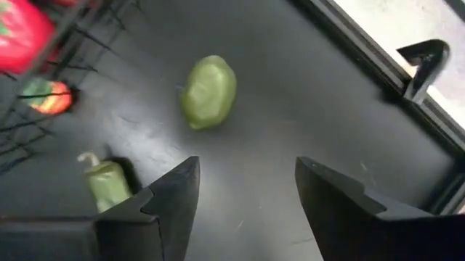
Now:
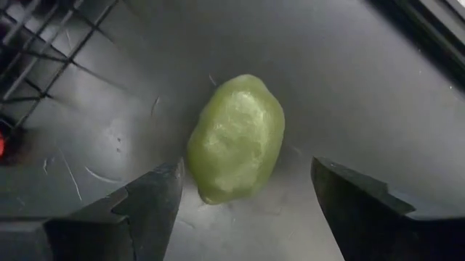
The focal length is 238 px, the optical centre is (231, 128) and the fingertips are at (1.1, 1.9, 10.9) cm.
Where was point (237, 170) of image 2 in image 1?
[208, 106]
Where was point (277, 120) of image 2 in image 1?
[231, 80]
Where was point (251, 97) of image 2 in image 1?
[216, 67]
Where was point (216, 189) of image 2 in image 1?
[196, 118]
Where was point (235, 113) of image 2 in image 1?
[205, 75]
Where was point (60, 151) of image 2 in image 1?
[101, 104]
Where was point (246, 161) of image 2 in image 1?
[213, 102]
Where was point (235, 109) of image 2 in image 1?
[206, 73]
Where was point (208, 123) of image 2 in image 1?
[191, 82]
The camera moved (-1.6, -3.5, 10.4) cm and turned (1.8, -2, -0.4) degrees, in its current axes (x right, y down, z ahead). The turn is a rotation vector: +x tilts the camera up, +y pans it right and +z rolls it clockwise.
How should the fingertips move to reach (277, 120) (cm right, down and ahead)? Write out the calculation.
In image 1: (231, 80)
Lens distortion: small
Corrected for the turn = (231, 80) rotated by (-1.8, 2, 0.4) degrees = (240, 88)
Shift in x = 240 - 277 = -37 px
Pixels from centre = 240 - 231 = 9 px
Depth = (focal length · move right - pixels from centre · move ahead) / shift = (238 · (-1.6) - 9 · 10.4) / (-37) = (-380.8 - 93.6) / (-37) = -474.4 / (-37) = 12.8 cm
Right of the camera = (x - centre x) · depth / focal length = (277 - 231) · 12.8 / 238 = 2.5 cm
Down from the camera = (y - centre y) · depth / focal length = (120 - 128) · 12.8 / 238 = -0.4 cm
Offset = (right, down, depth) - fingertips = (2.5, -0.4, 12.8) - (1.1, 1.9, 10.9) = (1.4, -2.3, 1.9) cm
Between the fingers? no
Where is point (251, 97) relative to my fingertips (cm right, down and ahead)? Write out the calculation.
In image 1: (216, 67)
Lens distortion: small
Corrected for the turn = (216, 67) rotated by (-1.8, 2, 0.4) degrees = (225, 75)
Shift in x = 225 - 251 = -26 px
Pixels from centre = 225 - 231 = -6 px
Depth = (focal length · move right - pixels from centre · move ahead) / shift = (238 · (-1.6) - (-6) · 10.4) / (-26) = (-380.8 - (-62.4)) / (-26) = -318.4 / (-26) = 12.2 cm
Right of the camera = (x - centre x) · depth / focal length = (251 - 231) · 12.2 / 238 = 1.0 cm
Down from the camera = (y - centre y) · depth / focal length = (97 - 128) · 12.2 / 238 = -1.6 cm
Offset = (right, down, depth) - fingertips = (1.0, -1.6, 12.2) - (1.1, 1.9, 10.9) = (-0.1, -3.5, 1.3) cm
Between the fingers? no
